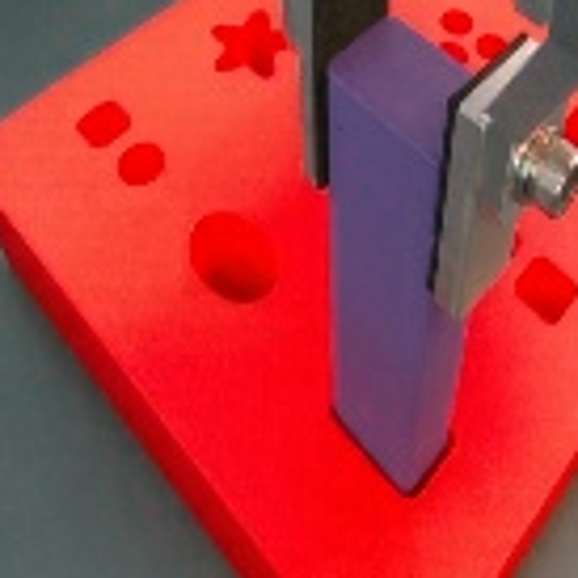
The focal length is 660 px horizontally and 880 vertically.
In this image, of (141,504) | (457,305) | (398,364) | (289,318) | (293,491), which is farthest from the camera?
(141,504)

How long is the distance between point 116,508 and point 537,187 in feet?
0.622

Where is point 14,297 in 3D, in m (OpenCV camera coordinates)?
(-0.117, 0.003, 0.298)

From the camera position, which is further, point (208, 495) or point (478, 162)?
point (208, 495)

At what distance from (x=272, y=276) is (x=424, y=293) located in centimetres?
11.2

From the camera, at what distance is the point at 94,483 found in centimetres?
25.2

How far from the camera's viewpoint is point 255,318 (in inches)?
8.81

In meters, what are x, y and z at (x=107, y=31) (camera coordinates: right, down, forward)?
(-0.100, -0.108, 0.388)

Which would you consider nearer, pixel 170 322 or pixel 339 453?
pixel 339 453

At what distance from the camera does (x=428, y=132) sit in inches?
4.91

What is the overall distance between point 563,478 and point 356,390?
0.074m

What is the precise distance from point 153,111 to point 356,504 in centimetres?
15.2

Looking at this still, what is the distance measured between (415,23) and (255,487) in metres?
0.183

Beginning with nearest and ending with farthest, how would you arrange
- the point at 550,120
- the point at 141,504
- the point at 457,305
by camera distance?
the point at 550,120 → the point at 457,305 → the point at 141,504

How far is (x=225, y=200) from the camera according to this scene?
251 mm

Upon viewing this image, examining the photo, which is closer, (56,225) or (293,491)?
(293,491)

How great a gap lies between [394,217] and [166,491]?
0.483 ft

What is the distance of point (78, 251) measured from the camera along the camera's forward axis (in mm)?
242

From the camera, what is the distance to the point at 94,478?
253 millimetres

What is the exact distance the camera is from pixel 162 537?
24.0cm

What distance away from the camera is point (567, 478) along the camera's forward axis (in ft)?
0.701

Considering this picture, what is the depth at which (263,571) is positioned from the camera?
195 millimetres

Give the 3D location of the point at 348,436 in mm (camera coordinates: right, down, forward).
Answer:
(18, 34, 201)
